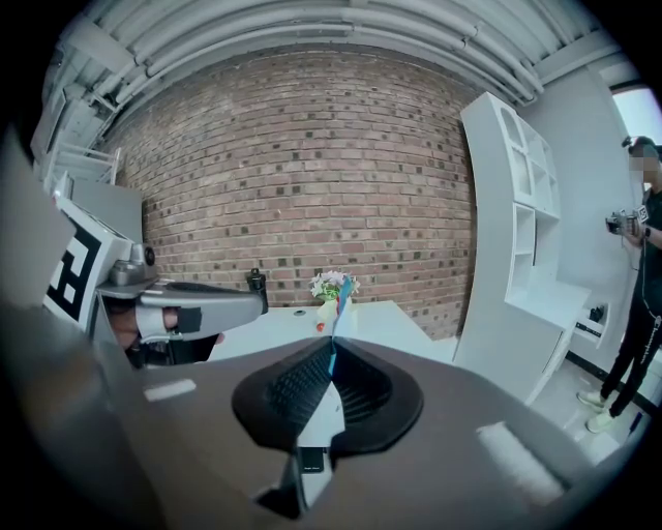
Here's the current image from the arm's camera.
Find the distance between pixel 355,143 and the camera. 0.663 m
Report the depth value at pixel 399,145. 0.672 m
How far into the scene is pixel 390,147, counting from the camera? 0.673 m
Let me know the depth of pixel 257,270. 0.676 m
Measure how far pixel 421,230 and pixel 347,151 are from each other. 0.553 m
